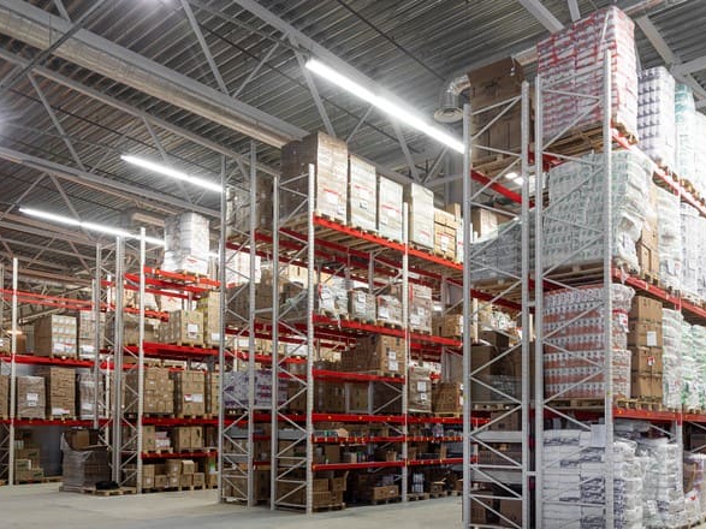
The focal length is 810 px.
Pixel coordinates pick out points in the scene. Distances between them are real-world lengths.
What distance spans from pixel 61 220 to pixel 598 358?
44.4 feet

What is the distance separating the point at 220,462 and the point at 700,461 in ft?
22.2

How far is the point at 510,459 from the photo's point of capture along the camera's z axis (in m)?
8.36

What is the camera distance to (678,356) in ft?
30.0

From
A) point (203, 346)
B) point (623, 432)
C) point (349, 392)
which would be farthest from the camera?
point (203, 346)

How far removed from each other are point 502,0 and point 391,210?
356cm

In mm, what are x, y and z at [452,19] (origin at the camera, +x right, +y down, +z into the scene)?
(1506, -3692, 12133)

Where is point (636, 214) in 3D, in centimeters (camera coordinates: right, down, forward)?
(295, -52, 828)

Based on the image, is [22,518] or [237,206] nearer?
[22,518]

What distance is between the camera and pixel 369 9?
11808 mm

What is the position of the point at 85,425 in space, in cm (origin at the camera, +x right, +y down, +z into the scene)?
(-596, 359, 1841)

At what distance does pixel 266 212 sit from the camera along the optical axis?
12.4m

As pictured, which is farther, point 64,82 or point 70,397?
point 70,397

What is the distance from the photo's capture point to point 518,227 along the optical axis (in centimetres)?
904

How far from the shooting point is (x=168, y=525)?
32.3 feet

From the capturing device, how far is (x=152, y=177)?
756 inches

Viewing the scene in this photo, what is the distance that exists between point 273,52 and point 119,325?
5.72 metres

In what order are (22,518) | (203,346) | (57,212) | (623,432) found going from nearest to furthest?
(623,432) < (22,518) < (203,346) < (57,212)

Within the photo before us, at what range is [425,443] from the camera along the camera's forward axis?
14.1 m

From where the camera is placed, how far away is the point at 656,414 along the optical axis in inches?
335

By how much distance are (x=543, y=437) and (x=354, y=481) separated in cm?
488

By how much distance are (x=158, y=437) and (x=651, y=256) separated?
31.8 ft

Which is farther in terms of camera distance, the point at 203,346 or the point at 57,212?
the point at 57,212
